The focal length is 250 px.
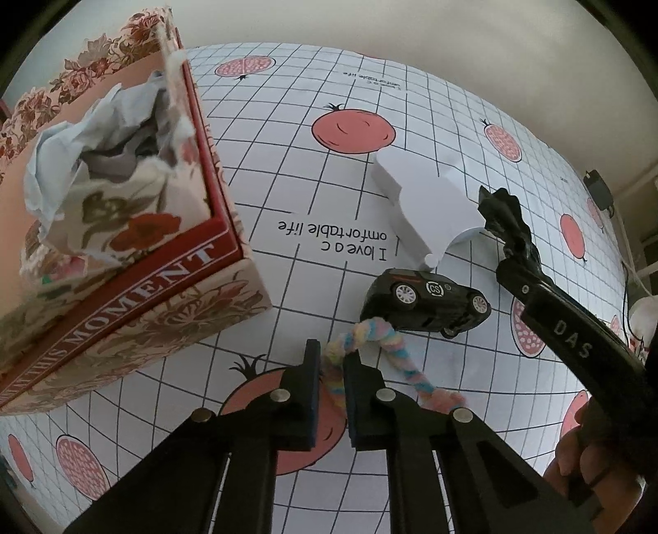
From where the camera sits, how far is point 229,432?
2.42 inches

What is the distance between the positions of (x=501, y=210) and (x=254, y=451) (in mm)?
185

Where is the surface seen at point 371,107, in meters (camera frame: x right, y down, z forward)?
(0.043, -0.164, 0.196)

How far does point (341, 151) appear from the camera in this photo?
0.567ft

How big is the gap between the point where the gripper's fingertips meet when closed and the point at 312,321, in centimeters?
1.5

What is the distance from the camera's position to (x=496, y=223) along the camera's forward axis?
142mm

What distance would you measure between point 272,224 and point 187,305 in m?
0.091

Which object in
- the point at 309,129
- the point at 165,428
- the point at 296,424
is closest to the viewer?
the point at 296,424

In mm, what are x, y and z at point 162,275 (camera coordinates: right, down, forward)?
(-39, -1, 51)

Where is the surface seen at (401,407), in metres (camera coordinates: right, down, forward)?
(0.024, 0.040, 0.070)

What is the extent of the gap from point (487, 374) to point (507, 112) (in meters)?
0.450

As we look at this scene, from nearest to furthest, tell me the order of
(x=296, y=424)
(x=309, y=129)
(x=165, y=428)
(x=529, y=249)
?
(x=296, y=424) → (x=165, y=428) → (x=529, y=249) → (x=309, y=129)

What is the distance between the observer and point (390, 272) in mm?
120

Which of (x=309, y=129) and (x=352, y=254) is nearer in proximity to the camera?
(x=352, y=254)

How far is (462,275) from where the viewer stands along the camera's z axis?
0.508ft

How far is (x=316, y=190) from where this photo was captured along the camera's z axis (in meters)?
0.159

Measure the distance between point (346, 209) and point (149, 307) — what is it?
129mm

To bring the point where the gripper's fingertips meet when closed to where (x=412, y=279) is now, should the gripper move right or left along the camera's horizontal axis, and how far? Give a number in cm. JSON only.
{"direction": "right", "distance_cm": 4.2}

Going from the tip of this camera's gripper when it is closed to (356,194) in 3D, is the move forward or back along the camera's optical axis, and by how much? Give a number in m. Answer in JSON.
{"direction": "forward", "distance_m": 0.032}

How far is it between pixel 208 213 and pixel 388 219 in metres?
0.133

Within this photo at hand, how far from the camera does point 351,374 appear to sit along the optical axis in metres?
0.092

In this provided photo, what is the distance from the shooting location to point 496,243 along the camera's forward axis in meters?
0.168

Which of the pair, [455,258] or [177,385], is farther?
[455,258]

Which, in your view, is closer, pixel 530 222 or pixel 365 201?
pixel 365 201

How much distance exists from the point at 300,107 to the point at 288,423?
23.1 centimetres

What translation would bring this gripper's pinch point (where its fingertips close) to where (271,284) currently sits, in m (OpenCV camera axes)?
(-0.030, -0.032, 0.007)

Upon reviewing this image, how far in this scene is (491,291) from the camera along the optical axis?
15.4 centimetres
